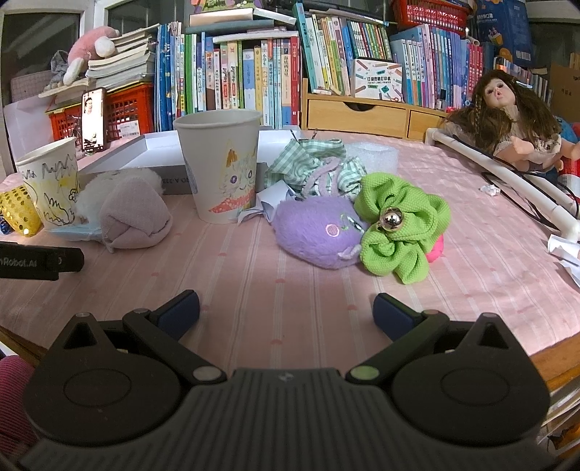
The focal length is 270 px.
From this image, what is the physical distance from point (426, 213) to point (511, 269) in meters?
0.12

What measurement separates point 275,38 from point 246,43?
2.74 inches

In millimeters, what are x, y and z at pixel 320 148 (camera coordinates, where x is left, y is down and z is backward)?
(-27, -67, -212)

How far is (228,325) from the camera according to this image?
0.14 metres

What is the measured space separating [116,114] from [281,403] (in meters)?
0.72

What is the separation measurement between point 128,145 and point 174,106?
0.749 feet

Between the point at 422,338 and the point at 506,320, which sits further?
the point at 506,320

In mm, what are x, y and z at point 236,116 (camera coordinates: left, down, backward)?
(46, -105, -230)

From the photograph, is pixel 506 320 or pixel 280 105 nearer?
pixel 506 320

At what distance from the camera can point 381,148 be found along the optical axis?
252mm

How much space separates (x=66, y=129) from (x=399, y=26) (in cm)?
96.7

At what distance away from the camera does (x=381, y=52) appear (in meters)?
0.53

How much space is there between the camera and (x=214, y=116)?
9.07 inches

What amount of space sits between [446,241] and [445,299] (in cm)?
7.5

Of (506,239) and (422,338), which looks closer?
(422,338)

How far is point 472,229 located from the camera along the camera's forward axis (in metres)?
0.23

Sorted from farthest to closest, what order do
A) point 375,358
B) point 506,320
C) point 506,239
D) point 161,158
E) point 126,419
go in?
1. point 161,158
2. point 506,239
3. point 506,320
4. point 375,358
5. point 126,419

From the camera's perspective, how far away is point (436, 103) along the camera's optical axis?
0.54 m

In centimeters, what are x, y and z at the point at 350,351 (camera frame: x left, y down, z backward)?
(-3.2, 6.1, -12.5)

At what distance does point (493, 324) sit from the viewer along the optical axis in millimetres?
68

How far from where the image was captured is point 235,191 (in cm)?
21.3

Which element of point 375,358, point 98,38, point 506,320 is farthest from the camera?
point 98,38

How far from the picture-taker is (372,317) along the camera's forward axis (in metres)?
0.14
